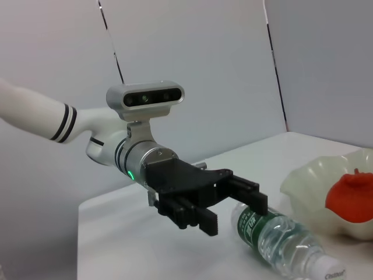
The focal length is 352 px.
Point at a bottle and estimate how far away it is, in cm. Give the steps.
Location: (280, 239)
Opposite edges: (270, 264), (305, 227)
Span in pixels = √((305 - 270)² + (264 - 227)²) = 51 px
True span ≈ 5.9 cm
Distance = focal length · true span / span in pixels = 352 · 5.9 / 51 = 40.7 cm
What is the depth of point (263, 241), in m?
0.422
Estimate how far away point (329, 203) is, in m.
0.482
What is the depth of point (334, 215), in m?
0.441
